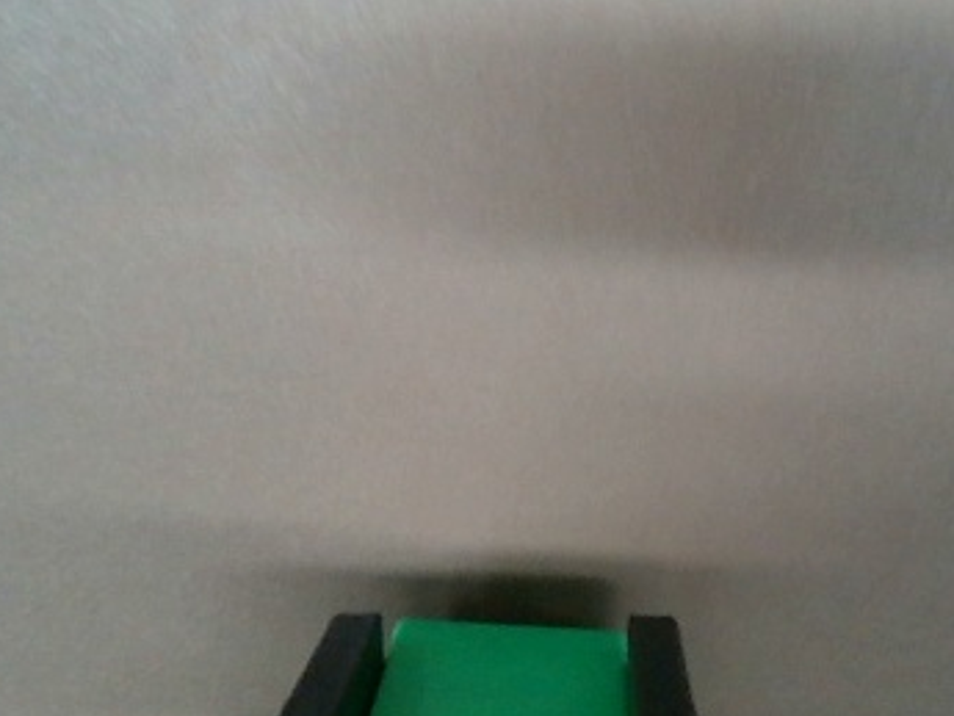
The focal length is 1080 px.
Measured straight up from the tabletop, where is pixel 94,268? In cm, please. 0.0 cm
